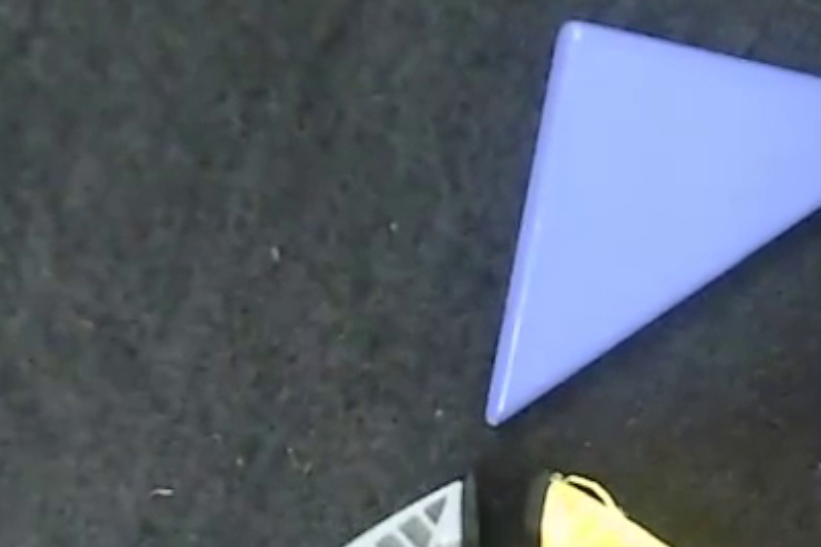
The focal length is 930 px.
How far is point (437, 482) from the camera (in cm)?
12.3
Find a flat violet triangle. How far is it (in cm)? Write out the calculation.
Position in the image: (678, 201)
Endpoints: (559, 32), (722, 273)
Apparent size = √((722 - 559)² + (273 - 32)²) = 291 px
Actual size ≈ 3.5 cm
Distance = focal length × actual size / apparent size = 930 × 3.5 / 291 = 11.2 cm
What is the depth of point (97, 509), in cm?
12.1
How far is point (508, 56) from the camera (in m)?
0.115
